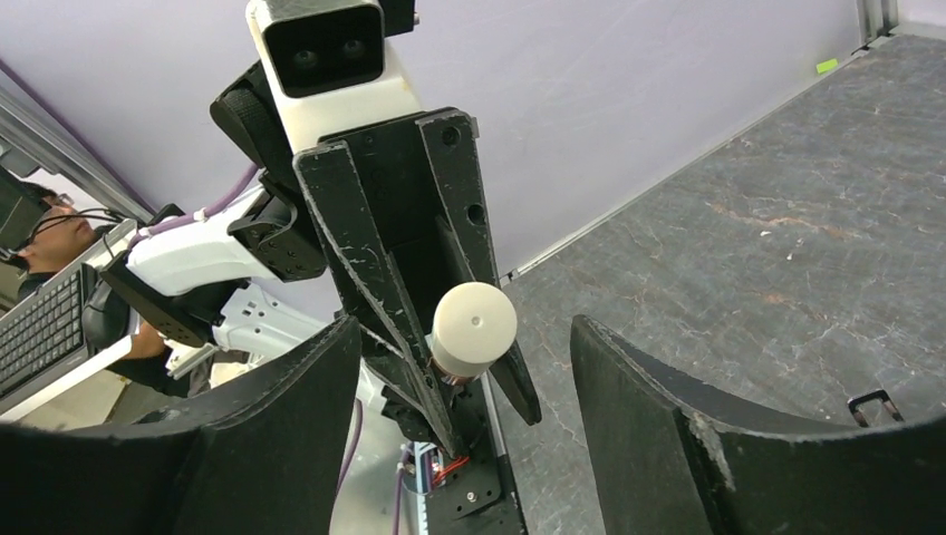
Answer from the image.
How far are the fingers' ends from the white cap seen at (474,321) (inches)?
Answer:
0.6
